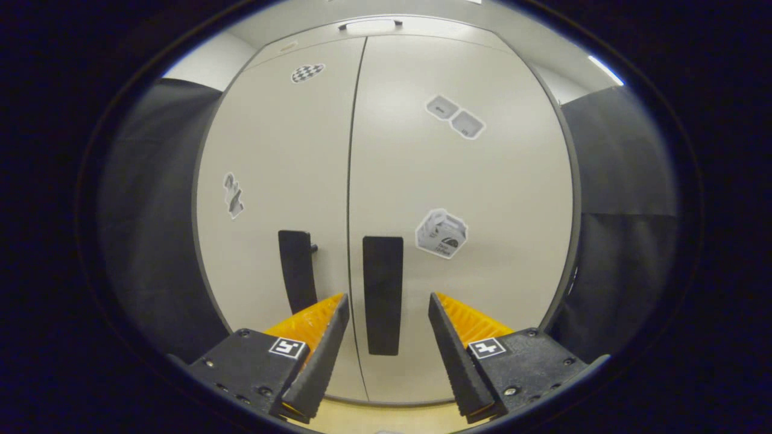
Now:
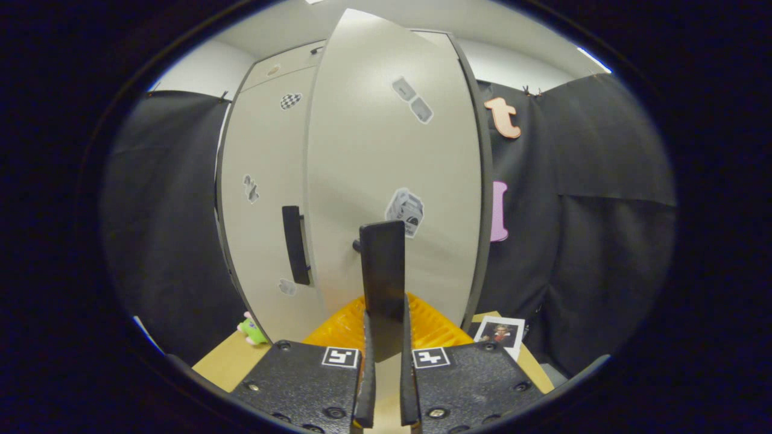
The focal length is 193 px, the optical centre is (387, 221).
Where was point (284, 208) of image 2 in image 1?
[283, 234]
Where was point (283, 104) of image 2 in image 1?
[297, 75]
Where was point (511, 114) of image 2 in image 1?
hidden
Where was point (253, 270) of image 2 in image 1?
[239, 312]
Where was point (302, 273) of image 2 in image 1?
hidden
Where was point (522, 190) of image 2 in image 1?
hidden
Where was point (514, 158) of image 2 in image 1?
hidden
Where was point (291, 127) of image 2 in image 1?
[304, 101]
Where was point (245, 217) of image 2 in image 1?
[223, 237]
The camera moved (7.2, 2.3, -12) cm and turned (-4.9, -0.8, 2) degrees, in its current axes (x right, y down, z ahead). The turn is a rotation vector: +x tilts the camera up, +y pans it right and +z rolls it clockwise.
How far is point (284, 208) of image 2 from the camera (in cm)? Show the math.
In image 1: (283, 234)
Lens distortion: too large to triangulate
Depth: about 25.6 cm
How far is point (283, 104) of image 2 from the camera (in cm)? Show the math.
In image 1: (297, 75)
Lens distortion: too large to triangulate
Depth: about 26.4 cm
